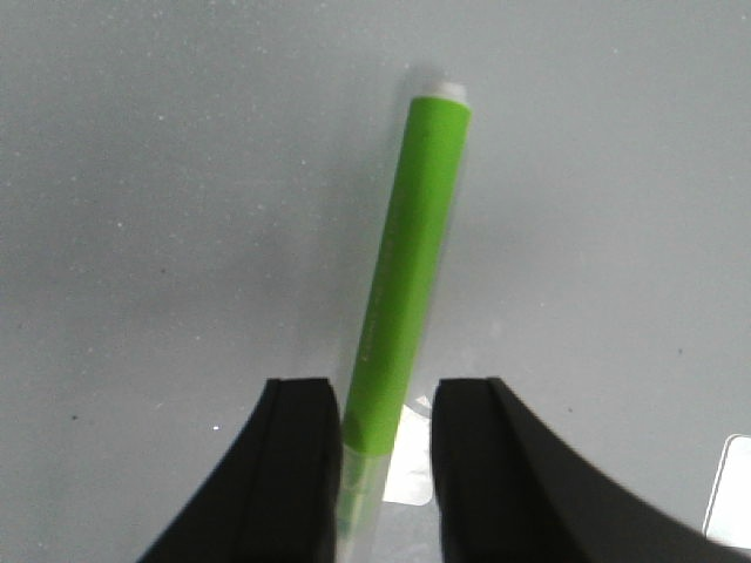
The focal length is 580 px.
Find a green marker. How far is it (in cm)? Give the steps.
Pixel: (439, 114)
Edge pixels: (365, 454), (446, 82)
Span in the image = √((446 − 365)² + (454 − 82)²) = 381 px
Real span ≈ 10.2 cm
Depth = focal length × real span / span in the image = 580 × 10.2 / 381 = 15.5 cm
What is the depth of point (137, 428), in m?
0.155
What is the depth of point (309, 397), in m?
0.103
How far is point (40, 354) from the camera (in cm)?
15.1
